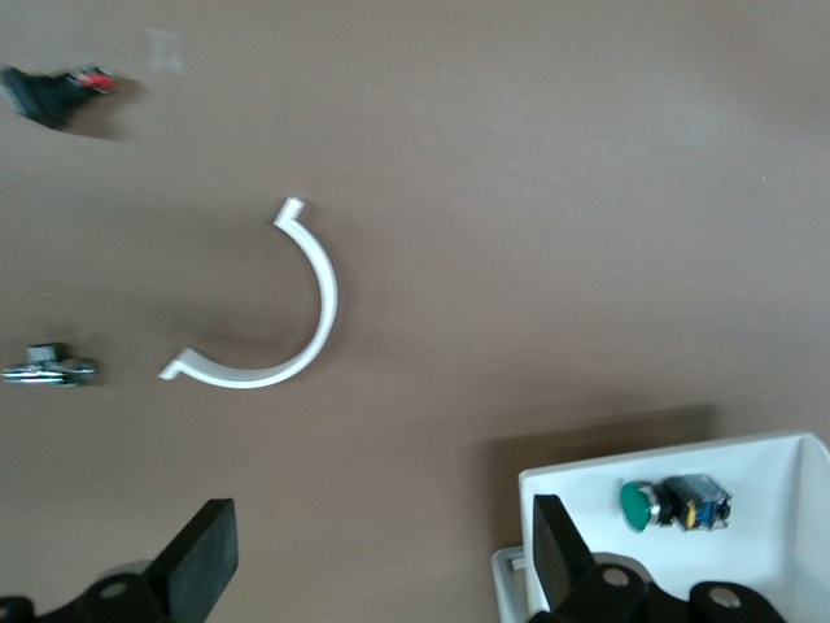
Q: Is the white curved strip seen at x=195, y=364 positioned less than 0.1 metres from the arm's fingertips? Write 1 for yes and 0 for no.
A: 0
